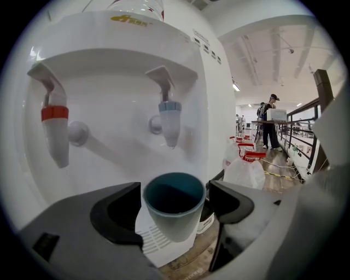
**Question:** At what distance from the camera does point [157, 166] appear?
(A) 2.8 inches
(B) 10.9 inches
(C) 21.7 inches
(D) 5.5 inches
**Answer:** D

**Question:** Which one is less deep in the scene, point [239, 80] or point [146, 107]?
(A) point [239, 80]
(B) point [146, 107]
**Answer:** B

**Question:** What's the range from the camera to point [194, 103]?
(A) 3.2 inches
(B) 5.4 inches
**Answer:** B

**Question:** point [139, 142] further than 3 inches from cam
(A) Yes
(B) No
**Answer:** A

